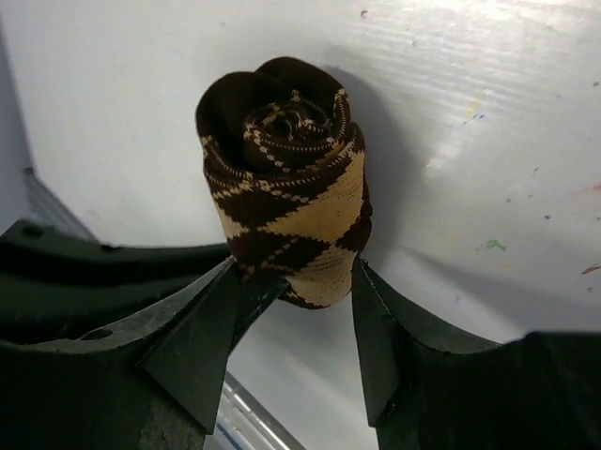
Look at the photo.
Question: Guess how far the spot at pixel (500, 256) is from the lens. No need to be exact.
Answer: 0.14 metres

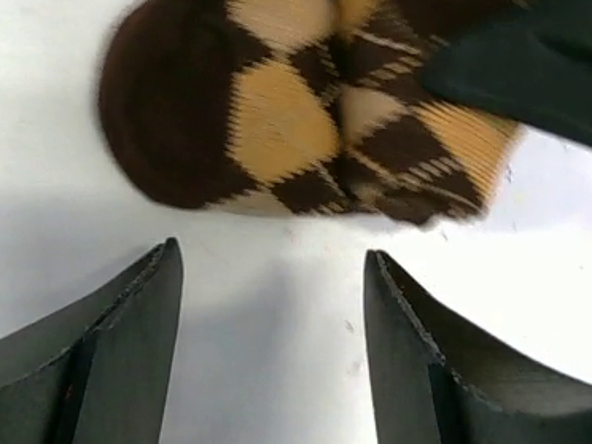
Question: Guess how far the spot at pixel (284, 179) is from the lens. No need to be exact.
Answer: 0.18 metres

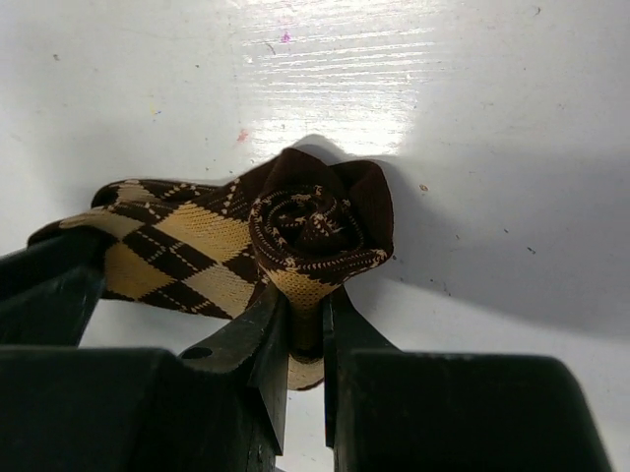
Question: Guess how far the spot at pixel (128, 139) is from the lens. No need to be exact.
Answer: 0.18 metres

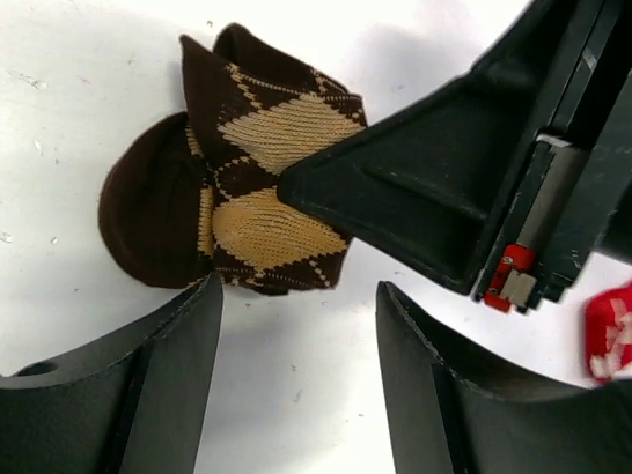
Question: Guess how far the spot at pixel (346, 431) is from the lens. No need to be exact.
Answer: 0.25 metres

